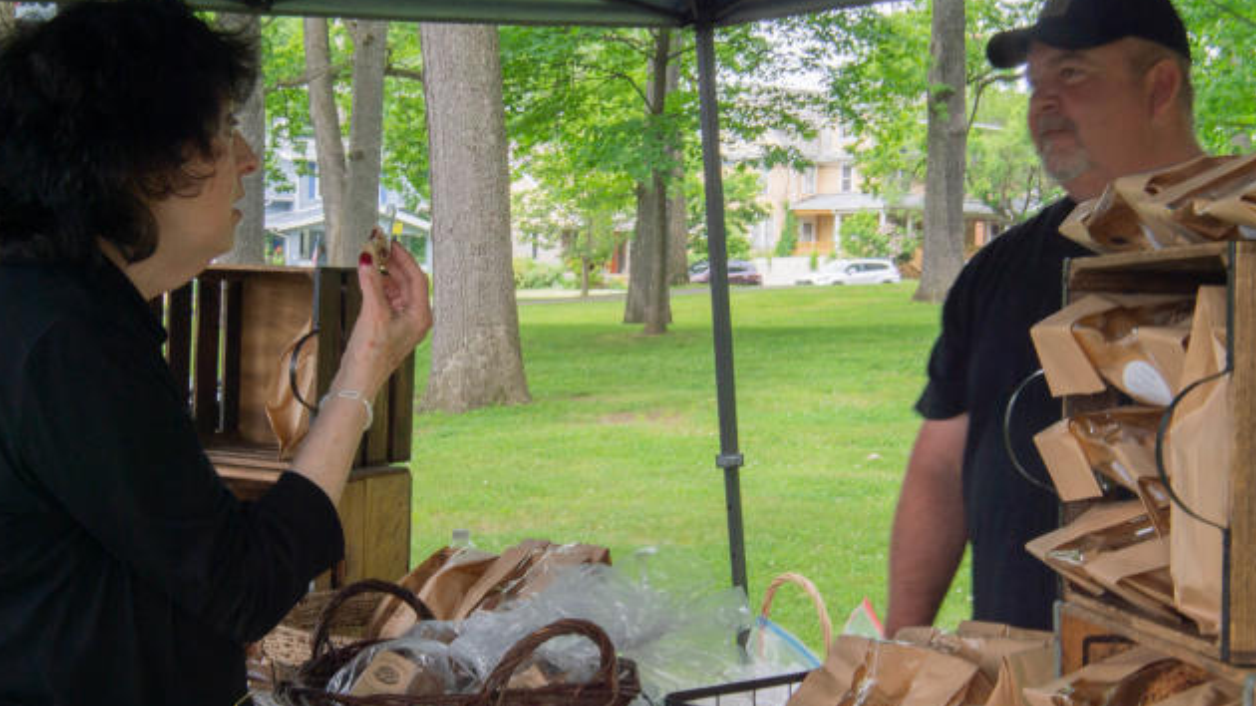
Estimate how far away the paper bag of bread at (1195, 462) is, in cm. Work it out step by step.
Edges: (1204, 286), (1201, 633)
Actual span ≈ 25.9 cm
Span in pixels = √((1204 − 1201)² + (633 − 286)²) = 347 px
Focal length ≈ 1460 px
Distance from the camera = focal length × actual span / span in pixels = 1460 × 25.9 / 347 = 109.0 cm
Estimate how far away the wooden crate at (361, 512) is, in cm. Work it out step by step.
Edges: (213, 467), (413, 481)
Actual span ≈ 38.8 cm
Span in pixels = √((413 − 213)² + (481 − 467)²) = 200 px
Distance from the camera = focal length × actual span / span in pixels = 1460 × 38.8 / 200 = 283.2 cm
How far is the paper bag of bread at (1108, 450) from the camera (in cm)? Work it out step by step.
Edges: (1067, 421), (1161, 420)
Actual span ≈ 8.1 cm
Span in pixels = √((1161 − 1067)² + (421 − 420)²) = 94 px
Distance from the camera = focal length × actual span / span in pixels = 1460 × 8.1 / 94 = 125.8 cm
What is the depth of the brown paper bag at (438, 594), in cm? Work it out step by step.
Edges: (372, 634), (497, 555)
Actual span ≈ 25.1 cm
Span in pixels = √((497 − 372)² + (634 − 555)²) = 148 px
Distance from the camera = focal length × actual span / span in pixels = 1460 × 25.1 / 148 = 247.6 cm
